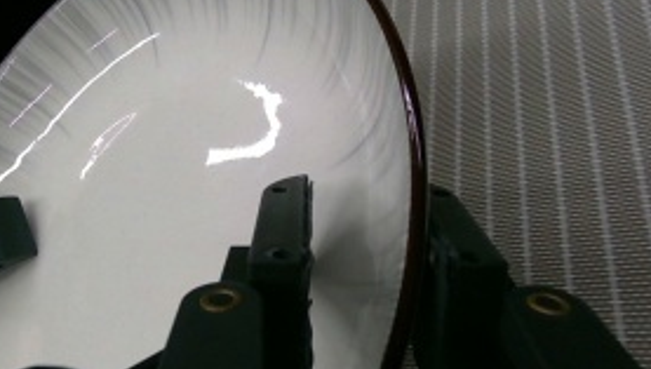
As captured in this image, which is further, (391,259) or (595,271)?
(595,271)

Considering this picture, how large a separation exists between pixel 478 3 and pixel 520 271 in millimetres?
145

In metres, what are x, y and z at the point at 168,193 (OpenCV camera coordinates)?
(-0.048, 0.003, 0.154)

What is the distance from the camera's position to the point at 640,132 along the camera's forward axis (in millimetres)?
185

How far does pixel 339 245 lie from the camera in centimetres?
9.9

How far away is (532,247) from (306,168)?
0.11 m

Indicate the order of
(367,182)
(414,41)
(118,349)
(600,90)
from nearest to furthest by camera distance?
1. (367,182)
2. (118,349)
3. (600,90)
4. (414,41)

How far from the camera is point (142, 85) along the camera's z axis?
16.9 cm

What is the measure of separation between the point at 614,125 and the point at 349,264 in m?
0.14

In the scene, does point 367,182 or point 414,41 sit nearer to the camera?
point 367,182

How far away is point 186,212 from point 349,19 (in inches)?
2.97

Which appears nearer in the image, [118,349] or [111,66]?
[118,349]

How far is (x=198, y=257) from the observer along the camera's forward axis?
138 millimetres

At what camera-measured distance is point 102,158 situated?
17.1 cm

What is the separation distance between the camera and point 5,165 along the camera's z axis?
0.18 m

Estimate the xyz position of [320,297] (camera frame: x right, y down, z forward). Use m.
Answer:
(-0.001, 0.022, 0.100)

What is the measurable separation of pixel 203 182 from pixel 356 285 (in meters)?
0.07

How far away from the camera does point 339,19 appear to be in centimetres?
10.5

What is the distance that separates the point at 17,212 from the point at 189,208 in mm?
70

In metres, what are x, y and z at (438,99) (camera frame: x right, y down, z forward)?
(0.053, -0.040, 0.243)

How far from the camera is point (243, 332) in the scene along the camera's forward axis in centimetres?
6.1

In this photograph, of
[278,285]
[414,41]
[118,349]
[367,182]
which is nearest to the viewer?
[278,285]

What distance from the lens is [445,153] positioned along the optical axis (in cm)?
22.5
